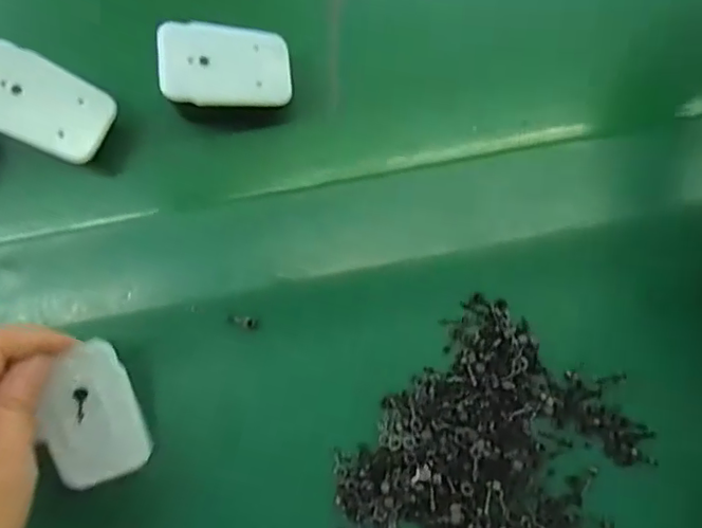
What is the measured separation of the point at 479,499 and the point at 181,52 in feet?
0.906

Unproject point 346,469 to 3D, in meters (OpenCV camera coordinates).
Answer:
(-0.002, 0.107, 0.314)

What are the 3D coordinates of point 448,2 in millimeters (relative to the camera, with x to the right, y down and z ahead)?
(69, -185, 424)

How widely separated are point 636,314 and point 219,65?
280 millimetres

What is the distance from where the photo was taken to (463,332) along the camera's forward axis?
0.327 meters

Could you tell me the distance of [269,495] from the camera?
37.7 centimetres

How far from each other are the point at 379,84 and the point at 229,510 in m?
0.297

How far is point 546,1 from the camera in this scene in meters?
0.429

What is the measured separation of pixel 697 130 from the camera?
0.416m

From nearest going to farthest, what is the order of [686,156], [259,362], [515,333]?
[515,333] → [259,362] → [686,156]

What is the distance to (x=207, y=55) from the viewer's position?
314 mm

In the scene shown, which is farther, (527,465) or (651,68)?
(651,68)

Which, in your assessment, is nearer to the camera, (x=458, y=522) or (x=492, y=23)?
(x=458, y=522)

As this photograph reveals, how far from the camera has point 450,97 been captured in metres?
0.445

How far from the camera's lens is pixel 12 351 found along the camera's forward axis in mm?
264

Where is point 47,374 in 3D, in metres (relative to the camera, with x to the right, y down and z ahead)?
(-0.144, 0.052, 0.287)

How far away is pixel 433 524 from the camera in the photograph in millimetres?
307

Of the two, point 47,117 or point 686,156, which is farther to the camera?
point 686,156

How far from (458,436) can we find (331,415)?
11.8cm

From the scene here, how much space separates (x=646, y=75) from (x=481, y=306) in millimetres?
231

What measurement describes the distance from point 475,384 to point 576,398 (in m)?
0.060

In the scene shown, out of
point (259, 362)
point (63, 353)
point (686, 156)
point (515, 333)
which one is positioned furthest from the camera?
point (686, 156)

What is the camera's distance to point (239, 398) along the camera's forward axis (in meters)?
0.369
